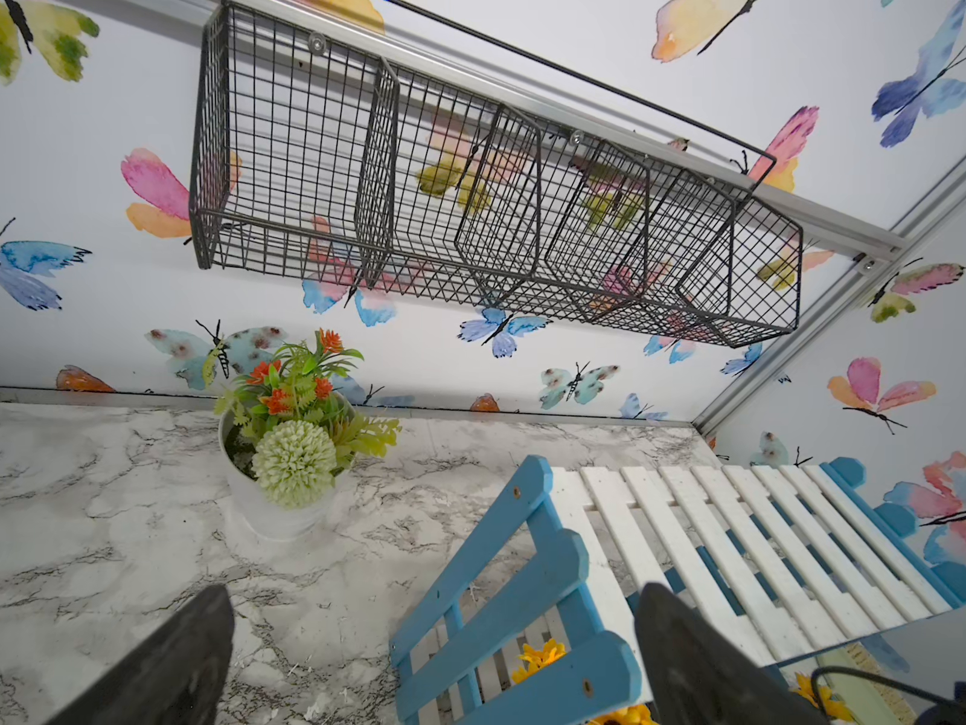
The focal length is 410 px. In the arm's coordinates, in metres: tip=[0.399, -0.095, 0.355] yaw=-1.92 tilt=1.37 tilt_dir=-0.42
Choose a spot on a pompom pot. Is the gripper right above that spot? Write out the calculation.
Pompom pot: at (280, 466)
Spot straight below the gripper: below the picture
Error right in the picture ≈ -0.058 m
Error up in the picture ≈ 0.156 m
Picture right, in the arm's axes = (cos(yaw), sin(yaw)) = (cos(-1.92), sin(-1.92)) = (-0.342, -0.940)
Picture up, in the arm's axes = (-sin(yaw), cos(yaw)) = (0.940, -0.342)
Move = error right × picture right + error up × picture up = -0.058 × (-0.342, -0.940) + 0.156 × (0.940, -0.342) = (0.166, 0.001) m
Target = tip + move = (0.399, -0.095) + (0.166, 0.001) = (0.565, -0.094) m
Distance to move = √(0.166² + 0.001²) = 0.166 m
Lined up (within 0.02 m)? 0.166 ≥ 0.02, so no
